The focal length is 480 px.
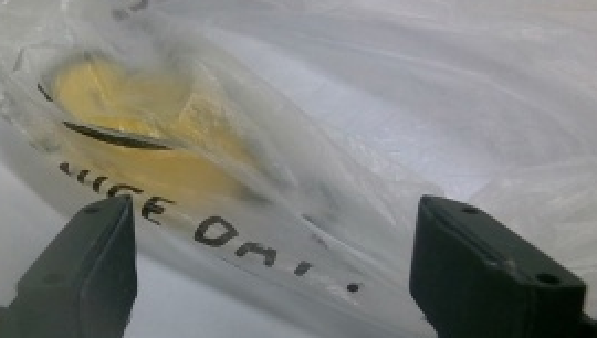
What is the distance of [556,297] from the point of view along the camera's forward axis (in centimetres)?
7.1

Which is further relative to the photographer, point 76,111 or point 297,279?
point 76,111

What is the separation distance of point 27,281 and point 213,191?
11.6 centimetres

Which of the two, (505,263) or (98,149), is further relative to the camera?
(98,149)

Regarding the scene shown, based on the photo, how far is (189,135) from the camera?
188 millimetres

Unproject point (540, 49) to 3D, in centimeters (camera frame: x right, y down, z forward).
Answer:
(12.3, -6.1, 27.0)

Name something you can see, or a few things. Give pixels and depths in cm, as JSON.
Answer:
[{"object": "bag", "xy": [472, 89], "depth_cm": 24.0}]

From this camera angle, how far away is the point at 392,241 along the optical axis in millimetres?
169

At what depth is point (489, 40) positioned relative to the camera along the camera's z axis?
0.273m

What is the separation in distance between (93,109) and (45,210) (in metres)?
0.049

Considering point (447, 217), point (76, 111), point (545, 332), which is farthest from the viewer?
point (76, 111)

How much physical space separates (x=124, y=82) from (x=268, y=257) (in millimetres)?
110

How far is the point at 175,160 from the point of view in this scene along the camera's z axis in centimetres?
18.1

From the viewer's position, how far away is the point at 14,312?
0.061m

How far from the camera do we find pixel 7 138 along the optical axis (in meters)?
0.208

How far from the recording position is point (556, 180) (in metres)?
0.197

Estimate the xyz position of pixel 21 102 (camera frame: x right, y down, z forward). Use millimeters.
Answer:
(-122, -30, 198)

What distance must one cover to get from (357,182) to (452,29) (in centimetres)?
13.6
